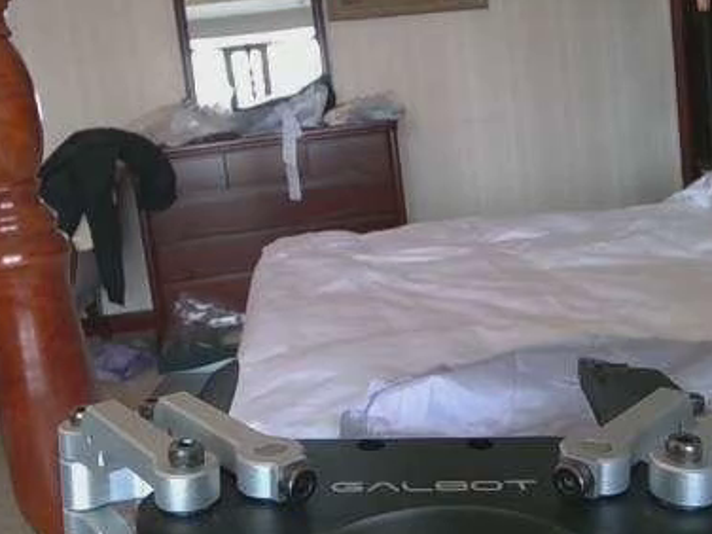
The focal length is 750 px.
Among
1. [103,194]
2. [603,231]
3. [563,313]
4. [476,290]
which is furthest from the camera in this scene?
[103,194]

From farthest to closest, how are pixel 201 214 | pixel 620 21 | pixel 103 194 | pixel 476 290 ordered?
pixel 620 21, pixel 201 214, pixel 103 194, pixel 476 290

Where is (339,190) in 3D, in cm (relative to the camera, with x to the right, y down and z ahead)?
(-7.0, -34.6, 331.9)

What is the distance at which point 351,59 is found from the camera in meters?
3.699

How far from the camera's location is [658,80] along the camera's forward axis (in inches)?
151.79

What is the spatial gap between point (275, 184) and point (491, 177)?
122.3 centimetres

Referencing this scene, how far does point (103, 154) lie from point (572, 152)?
235.7 cm

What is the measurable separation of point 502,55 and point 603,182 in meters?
0.868

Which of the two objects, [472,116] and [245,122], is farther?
[472,116]

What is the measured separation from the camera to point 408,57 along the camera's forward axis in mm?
3725

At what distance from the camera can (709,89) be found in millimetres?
3734

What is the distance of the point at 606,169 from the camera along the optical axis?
12.869 feet

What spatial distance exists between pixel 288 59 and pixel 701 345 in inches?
125.48

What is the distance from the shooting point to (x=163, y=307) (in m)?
3.343

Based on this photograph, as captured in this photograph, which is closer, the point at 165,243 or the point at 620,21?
the point at 165,243

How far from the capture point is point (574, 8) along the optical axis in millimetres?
3751

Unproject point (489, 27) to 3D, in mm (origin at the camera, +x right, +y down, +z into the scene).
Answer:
(687, -1234, 3734)

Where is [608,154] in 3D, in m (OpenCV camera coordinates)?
(1.348, -0.603, 3.910)

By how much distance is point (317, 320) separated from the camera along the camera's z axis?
1.085 meters

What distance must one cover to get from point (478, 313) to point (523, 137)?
300.2 cm

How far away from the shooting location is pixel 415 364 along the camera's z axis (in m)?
0.857

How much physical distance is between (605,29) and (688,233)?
8.854ft
